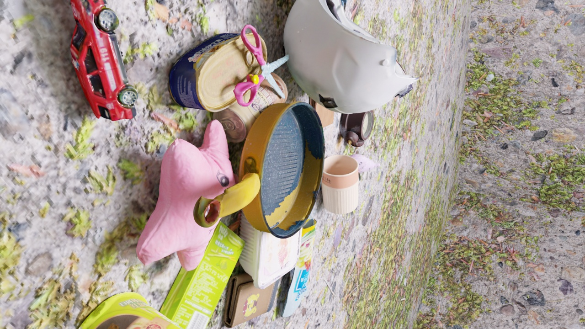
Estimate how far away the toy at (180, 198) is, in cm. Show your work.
Edges: (222, 125), (181, 265)
Real size parallel to the image plane ≈ 17.4 cm
Apparent size = √((222 - 181)² + (265 - 125)²) = 146 px
Focal length ≈ 420 px
Distance from the camera = focal length × real size / apparent size = 420 × 17.4 / 146 = 50.1 cm
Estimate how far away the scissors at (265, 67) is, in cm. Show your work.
Edges: (250, 24), (245, 106)
Real size parallel to the image plane ≈ 10.9 cm
Apparent size = √((250 - 245)² + (106 - 24)²) = 82 px
Distance from the camera = focal length × real size / apparent size = 420 × 10.9 / 82 = 55.8 cm
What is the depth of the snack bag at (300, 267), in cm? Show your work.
Edges: (313, 218), (290, 315)
Real size parallel to the image plane ≈ 20.6 cm
Apparent size = √((313 - 290)² + (315 - 218)²) = 100 px
Distance from the camera = focal length × real size / apparent size = 420 × 20.6 / 100 = 86.5 cm
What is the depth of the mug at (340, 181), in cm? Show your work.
Edges: (340, 154), (340, 214)
Real size parallel to the image plane ≈ 13.3 cm
Apparent size = 214 - 154 = 60 px
Distance from the camera = focal length × real size / apparent size = 420 × 13.3 / 60 = 93.1 cm
